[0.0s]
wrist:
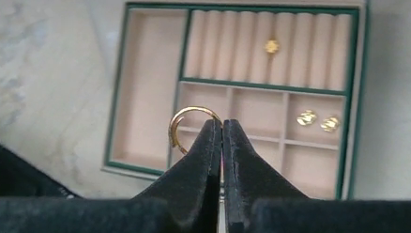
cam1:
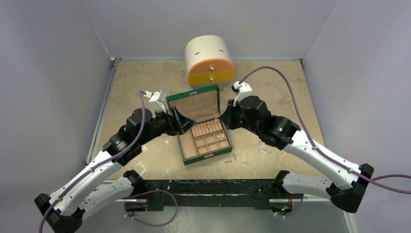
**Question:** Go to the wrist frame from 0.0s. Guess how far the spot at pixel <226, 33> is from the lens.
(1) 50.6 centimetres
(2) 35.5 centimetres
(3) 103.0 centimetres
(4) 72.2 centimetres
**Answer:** (2)

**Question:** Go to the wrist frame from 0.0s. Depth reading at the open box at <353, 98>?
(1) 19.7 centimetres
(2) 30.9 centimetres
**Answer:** (2)

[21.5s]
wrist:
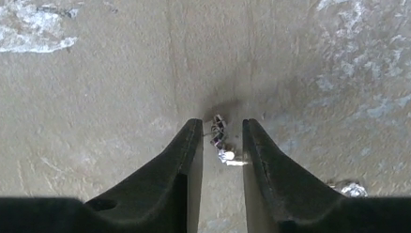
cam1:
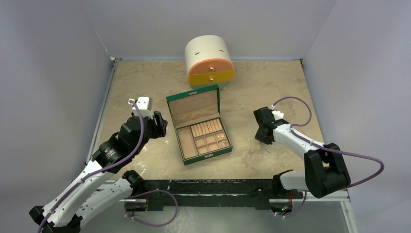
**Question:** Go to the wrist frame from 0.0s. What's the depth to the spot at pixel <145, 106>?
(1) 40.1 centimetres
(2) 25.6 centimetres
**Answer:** (1)

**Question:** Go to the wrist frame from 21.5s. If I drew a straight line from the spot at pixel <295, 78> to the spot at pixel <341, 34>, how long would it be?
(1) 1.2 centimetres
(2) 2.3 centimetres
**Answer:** (2)

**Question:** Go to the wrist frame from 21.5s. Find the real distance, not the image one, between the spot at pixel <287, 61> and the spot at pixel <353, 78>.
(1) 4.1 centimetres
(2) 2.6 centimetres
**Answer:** (2)

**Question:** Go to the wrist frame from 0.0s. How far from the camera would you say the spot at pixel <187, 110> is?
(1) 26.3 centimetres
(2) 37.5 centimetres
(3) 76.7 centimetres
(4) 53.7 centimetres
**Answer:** (2)

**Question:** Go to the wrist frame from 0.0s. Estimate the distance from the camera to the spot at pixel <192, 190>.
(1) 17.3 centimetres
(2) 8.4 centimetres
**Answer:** (2)

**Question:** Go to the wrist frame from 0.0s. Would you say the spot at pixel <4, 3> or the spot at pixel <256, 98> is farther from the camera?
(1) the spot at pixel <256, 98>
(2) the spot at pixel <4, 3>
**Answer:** (2)

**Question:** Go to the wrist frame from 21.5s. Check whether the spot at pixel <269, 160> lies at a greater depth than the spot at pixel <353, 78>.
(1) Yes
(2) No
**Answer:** (2)

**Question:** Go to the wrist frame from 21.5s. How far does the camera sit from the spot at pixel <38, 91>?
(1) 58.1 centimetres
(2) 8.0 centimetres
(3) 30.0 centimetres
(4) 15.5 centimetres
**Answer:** (4)

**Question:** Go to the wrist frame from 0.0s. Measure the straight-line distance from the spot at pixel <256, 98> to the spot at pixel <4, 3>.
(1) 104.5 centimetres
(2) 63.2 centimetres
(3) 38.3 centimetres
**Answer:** (3)

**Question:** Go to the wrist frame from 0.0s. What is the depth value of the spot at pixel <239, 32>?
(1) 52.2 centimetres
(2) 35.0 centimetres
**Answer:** (2)

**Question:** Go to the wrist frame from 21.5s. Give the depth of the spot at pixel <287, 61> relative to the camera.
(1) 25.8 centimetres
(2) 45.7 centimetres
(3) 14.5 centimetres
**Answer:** (3)

